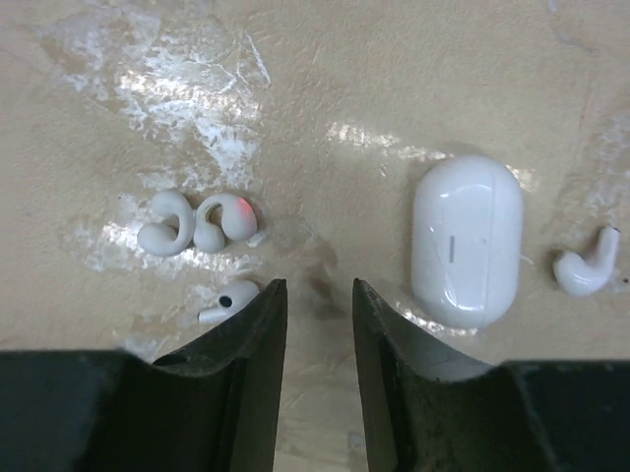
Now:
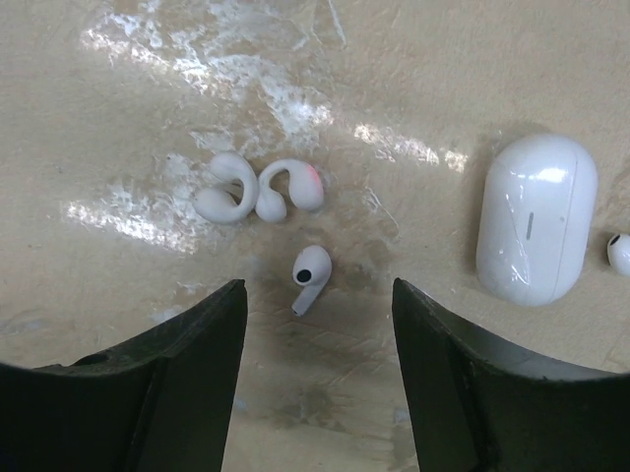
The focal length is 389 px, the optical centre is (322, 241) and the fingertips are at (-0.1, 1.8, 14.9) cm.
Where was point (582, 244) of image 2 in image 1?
[510, 265]
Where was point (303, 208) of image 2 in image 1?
[237, 240]
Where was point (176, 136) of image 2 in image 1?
[125, 177]
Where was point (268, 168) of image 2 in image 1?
[203, 203]
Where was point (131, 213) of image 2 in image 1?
[90, 249]
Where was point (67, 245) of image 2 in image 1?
[37, 279]
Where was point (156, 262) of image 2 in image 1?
[114, 292]
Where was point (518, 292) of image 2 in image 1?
[449, 315]
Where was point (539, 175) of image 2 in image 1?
[458, 199]
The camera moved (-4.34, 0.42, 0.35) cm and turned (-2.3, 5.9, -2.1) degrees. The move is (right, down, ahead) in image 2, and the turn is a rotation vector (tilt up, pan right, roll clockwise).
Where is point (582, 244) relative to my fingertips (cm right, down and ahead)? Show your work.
In image 1: (510, 265)
Lens distortion: small
With the camera's turn undone = (510, 265) rotated by (2.3, -5.9, 2.1) degrees = (462, 255)
Parallax in x = 462 - 582 = -120 px
Pixels from centre = 462 - 322 = 140 px
Depth = (focal length * move right - pixels from centre * move ahead) / parallax = (389 * (-4.34) - 140 * 0.35) / (-120) = (-1688.26 - 49) / (-120) = -1737.26 / (-120) = 14.5 cm
Right of the camera = (x - centre x) * depth / focal length = (582 - 322) * 14.5 / 389 = 9.7 cm
Down from the camera = (y - centre y) * depth / focal length = (244 - 241) * 14.5 / 389 = 0.1 cm
Offset = (right, down, depth) - fingertips = (9.7, 0.1, 14.5) - (-0.1, 1.8, 14.9) = (9.8, -1.7, -0.4) cm
Would closing now pinch that exact spot? no
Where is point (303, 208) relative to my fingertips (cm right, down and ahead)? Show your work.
In image 1: (237, 240)
Lens distortion: small
With the camera's turn undone = (237, 240) rotated by (2.3, -5.9, 2.1) degrees = (194, 220)
Parallax in x = 194 - 303 = -109 px
Pixels from centre = 194 - 322 = -128 px
Depth = (focal length * move right - pixels from centre * move ahead) / parallax = (389 * (-4.34) - (-128) * 0.35) / (-109) = (-1688.26 - (-44.8)) / (-109) = -1643.46 / (-109) = 15.1 cm
Right of the camera = (x - centre x) * depth / focal length = (303 - 322) * 15.1 / 389 = -0.7 cm
Down from the camera = (y - centre y) * depth / focal length = (208 - 241) * 15.1 / 389 = -1.3 cm
Offset = (right, down, depth) - fingertips = (-0.7, -1.3, 15.1) - (-0.1, 1.8, 14.9) = (-0.6, -3.1, 0.2) cm
Would closing now pinch that exact spot? no
